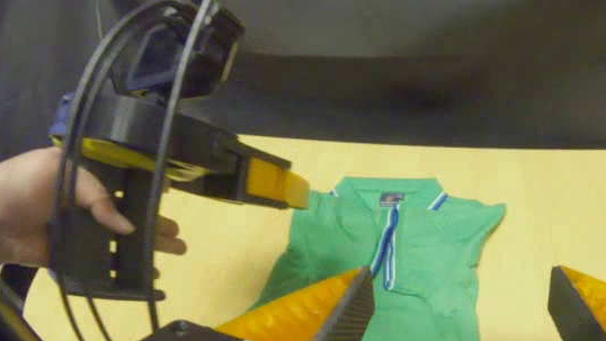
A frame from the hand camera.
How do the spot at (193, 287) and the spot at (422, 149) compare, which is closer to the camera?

the spot at (193, 287)

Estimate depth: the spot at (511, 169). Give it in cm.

approximately 51.8 centimetres

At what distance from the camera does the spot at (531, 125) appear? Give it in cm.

approximately 53.3 centimetres

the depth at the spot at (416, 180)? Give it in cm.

approximately 54.5 centimetres

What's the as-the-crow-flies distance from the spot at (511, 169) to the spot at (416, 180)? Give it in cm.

approximately 16.4 centimetres

